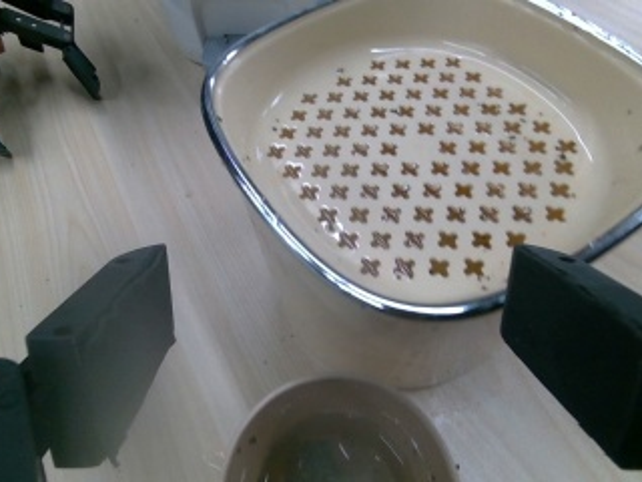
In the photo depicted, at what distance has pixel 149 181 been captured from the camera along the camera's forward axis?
0.305 m

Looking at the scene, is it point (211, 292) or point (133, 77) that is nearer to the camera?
point (211, 292)

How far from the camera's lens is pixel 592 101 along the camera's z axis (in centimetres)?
17.1

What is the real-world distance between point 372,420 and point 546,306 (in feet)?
0.350

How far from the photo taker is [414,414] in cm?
14.2

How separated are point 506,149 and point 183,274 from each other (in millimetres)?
190

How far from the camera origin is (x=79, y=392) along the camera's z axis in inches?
2.48

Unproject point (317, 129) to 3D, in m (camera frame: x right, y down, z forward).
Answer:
(-0.002, -0.046, 0.181)

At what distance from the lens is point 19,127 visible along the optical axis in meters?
0.343

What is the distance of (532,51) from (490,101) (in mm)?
26

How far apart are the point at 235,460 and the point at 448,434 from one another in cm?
11.6

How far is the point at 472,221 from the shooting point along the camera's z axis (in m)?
0.153

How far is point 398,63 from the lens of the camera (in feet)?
0.660

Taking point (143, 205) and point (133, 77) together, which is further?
point (133, 77)

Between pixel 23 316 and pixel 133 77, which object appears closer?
pixel 23 316

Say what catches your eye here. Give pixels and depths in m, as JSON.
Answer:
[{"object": "container", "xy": [456, 159], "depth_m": 0.168}, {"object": "cup", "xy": [346, 438], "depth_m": 0.173}]

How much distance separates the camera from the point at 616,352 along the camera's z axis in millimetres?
70

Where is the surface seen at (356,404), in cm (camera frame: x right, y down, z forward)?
(1.3, 6.2, 16.6)
